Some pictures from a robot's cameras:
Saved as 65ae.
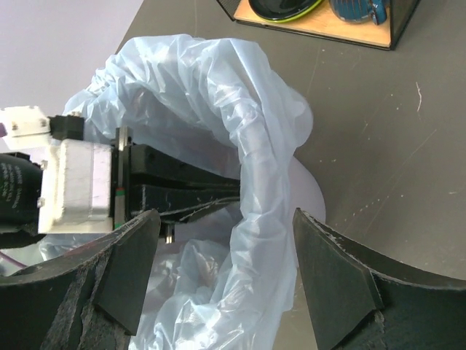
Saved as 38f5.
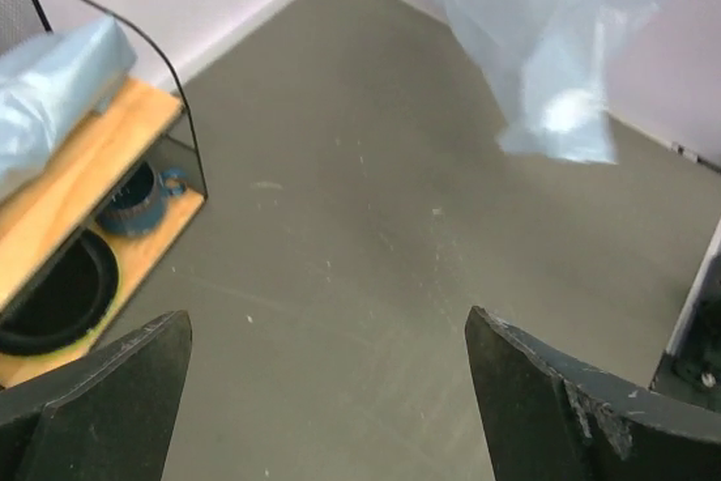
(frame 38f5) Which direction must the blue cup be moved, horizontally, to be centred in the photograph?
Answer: right
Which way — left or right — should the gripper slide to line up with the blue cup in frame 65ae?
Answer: right
